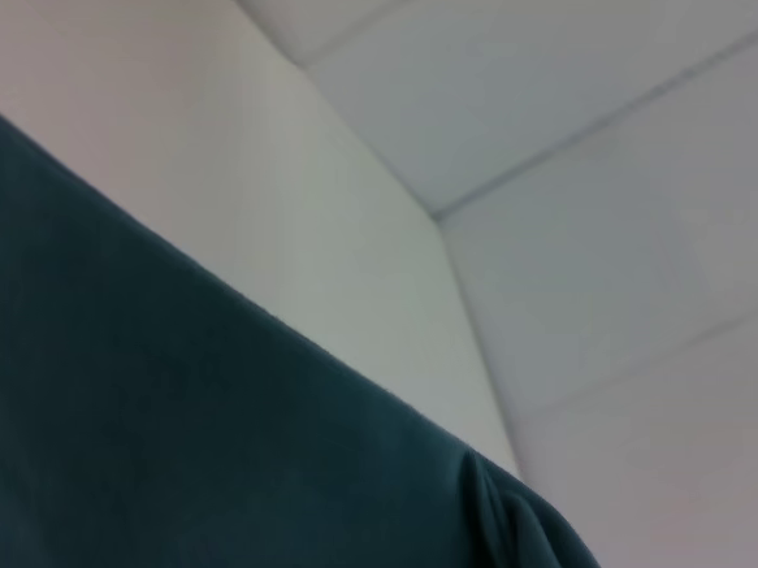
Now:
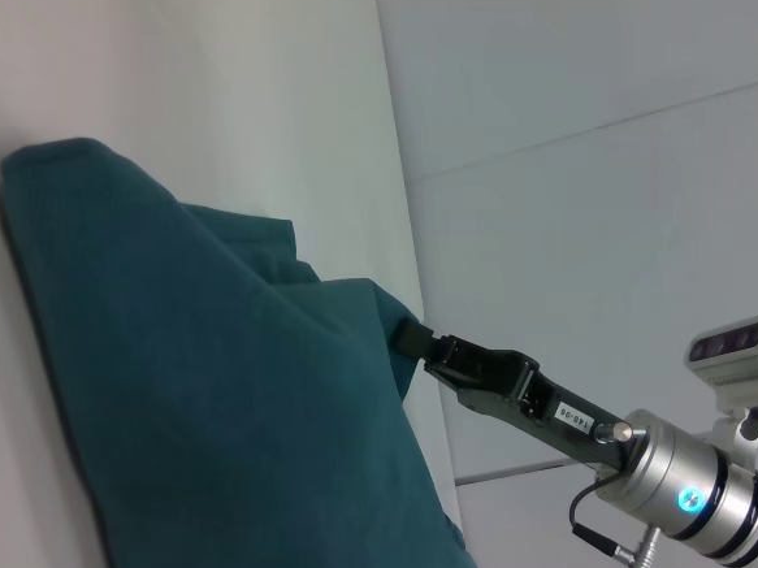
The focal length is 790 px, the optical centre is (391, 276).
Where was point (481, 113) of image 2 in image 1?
[557, 348]
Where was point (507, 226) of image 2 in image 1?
[608, 458]
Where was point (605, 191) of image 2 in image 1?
[696, 409]
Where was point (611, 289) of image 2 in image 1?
[729, 512]
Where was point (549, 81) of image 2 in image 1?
[614, 307]
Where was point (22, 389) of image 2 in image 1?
out of view
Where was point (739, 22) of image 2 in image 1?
out of view
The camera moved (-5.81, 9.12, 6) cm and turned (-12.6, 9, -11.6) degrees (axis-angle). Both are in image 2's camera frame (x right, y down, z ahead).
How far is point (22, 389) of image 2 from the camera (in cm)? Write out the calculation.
Match in image 1: out of view, so can't triangulate
Depth: about 24.2 cm
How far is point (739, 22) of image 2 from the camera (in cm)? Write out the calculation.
Match in image 1: out of view, so can't triangulate
Depth: about 87.3 cm
